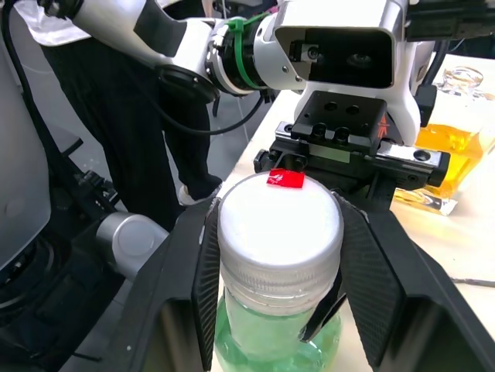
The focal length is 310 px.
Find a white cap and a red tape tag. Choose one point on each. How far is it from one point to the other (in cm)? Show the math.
White cap: at (281, 234), depth ≈ 8.4 cm
Red tape tag: at (281, 177), depth ≈ 10.1 cm
Gap across the image ≈ 1.6 cm
Depth gap = 10.1 - 8.4 = 1.7 cm
Distance = √(gap across the image² + depth gap²) = √(1.6² + 1.7²) = 2.3 cm
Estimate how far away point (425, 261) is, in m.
0.063
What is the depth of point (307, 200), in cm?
9.4
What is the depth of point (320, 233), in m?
0.084
